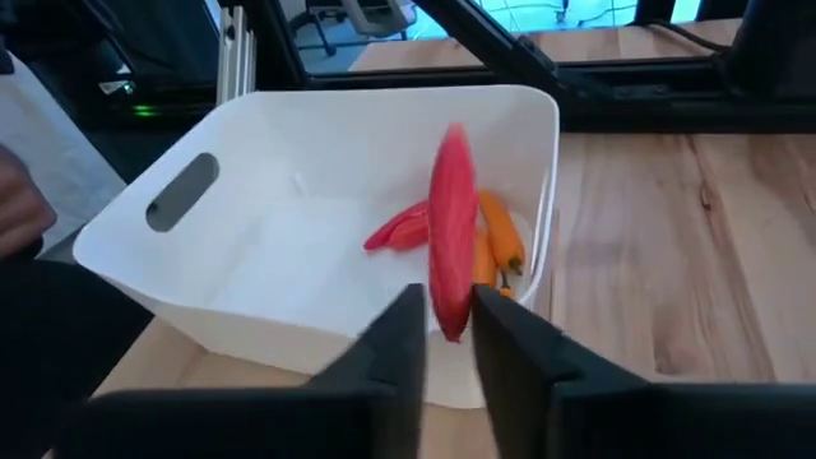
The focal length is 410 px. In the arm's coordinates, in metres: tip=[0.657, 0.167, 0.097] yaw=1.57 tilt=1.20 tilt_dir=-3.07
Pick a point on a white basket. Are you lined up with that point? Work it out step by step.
White basket: at (179, 287)
Going straight down, the gripper lands at: (455, 299)
Offset right in the picture ≈ -0.152 m
Offset up in the picture ≈ 0.075 m
Picture right, in the arm's axes = (cos(yaw), sin(yaw)) = (cos(1.57), sin(1.57)) = (0.001, 1.000)
Picture up, in the arm's axes = (-sin(yaw), cos(yaw)) = (-1.000, 0.001)
Move = offset right × picture right + offset up × picture up = -0.152 × (0.001, 1.000) + 0.075 × (-1.000, 0.001) = (-0.075, -0.152) m
Goal = tip + move = (0.657, 0.167) + (-0.075, -0.152) = (0.582, 0.015) m
Length of the move = √((-0.075)² + (-0.152)²) = 0.169 m
Lined up (within 0.02 m)? 0.169 ≥ 0.02, so no
